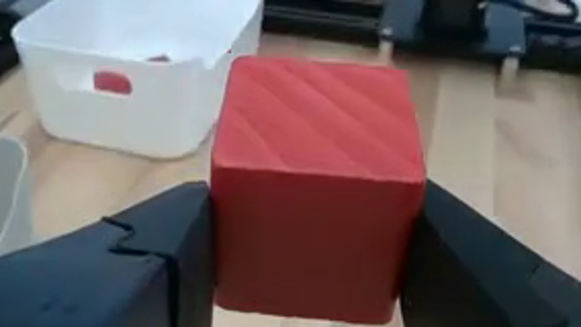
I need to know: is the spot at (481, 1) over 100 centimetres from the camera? No
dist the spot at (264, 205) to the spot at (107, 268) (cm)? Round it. 4 centimetres
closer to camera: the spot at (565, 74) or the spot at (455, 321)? The spot at (455, 321)
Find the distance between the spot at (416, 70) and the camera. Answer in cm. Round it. 58 centimetres
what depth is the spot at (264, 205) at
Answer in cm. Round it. 10 centimetres
